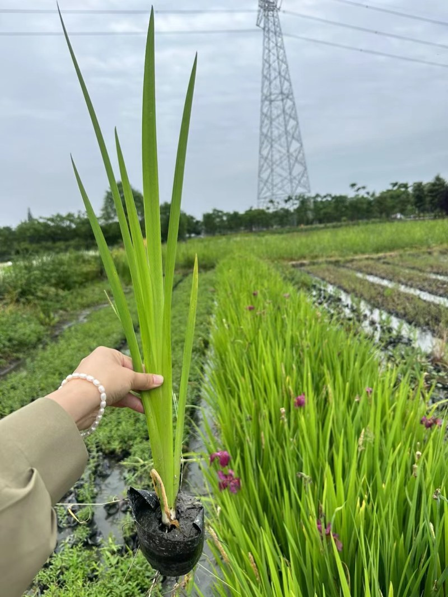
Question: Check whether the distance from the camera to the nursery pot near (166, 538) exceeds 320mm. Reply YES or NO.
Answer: YES

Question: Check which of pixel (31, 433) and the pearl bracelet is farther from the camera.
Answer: The pearl bracelet

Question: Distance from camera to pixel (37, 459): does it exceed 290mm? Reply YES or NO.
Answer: YES

